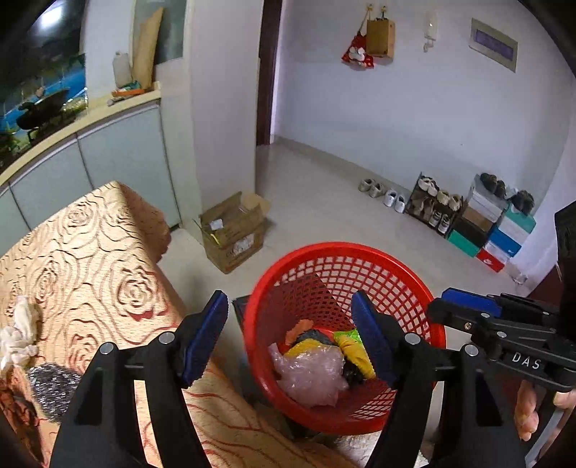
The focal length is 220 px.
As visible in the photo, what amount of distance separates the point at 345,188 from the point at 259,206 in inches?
35.93

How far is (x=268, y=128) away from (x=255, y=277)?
1718 millimetres

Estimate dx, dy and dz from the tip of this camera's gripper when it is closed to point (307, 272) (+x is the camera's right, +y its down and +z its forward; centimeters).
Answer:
(2.4, 0.5, 13.2)

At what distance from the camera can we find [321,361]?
23.3cm

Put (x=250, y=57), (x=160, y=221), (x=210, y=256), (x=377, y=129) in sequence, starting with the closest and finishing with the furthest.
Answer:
1. (x=160, y=221)
2. (x=250, y=57)
3. (x=210, y=256)
4. (x=377, y=129)

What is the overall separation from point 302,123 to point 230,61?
1.478 meters

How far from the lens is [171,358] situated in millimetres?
64

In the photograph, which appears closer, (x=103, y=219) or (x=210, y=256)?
(x=103, y=219)

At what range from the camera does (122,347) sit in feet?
0.440

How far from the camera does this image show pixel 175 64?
1.684 ft

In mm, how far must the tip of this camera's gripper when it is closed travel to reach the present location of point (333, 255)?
139

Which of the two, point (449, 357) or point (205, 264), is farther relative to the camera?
point (205, 264)

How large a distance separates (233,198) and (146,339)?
917mm

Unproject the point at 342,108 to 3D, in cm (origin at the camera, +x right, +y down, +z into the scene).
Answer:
(46.1, -110.7, 160.6)

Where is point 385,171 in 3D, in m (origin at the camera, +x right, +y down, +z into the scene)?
(0.825, -0.571, 1.681)

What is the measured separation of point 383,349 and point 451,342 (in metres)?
1.157

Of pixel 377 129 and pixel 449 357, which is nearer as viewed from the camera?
pixel 449 357

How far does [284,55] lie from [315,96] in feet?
1.818

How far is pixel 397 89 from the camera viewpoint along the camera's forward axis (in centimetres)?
121.8

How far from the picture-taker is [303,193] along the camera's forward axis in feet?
5.086

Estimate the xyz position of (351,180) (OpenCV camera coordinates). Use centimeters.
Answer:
(53.8, -49.0, 176.5)

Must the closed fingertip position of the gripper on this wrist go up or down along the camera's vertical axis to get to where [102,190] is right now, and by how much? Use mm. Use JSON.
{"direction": "up", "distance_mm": 123}

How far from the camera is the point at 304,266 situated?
25.4cm

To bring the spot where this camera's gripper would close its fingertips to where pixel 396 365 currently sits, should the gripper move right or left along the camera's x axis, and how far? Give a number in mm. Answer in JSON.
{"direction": "right", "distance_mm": 40}

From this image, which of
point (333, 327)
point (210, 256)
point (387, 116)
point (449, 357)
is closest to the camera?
point (449, 357)

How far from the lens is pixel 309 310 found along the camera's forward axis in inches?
12.64

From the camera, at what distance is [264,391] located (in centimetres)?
13.7
